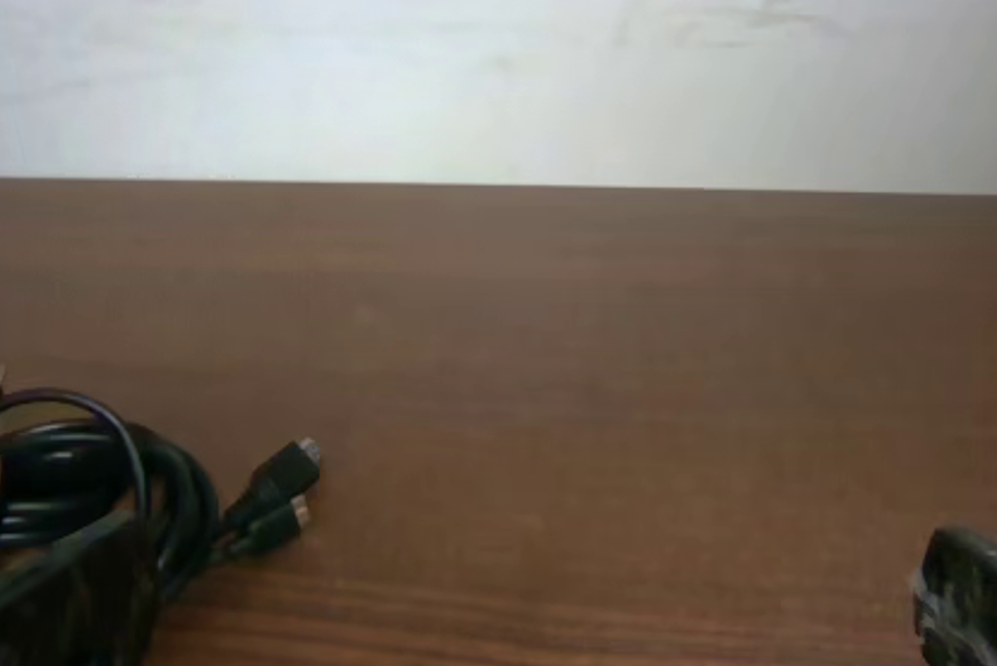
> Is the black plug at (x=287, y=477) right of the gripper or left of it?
left
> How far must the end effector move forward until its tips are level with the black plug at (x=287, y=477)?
about 7.6 inches
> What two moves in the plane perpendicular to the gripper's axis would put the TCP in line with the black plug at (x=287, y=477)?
left: 4.3 inches / down: 5.5 inches
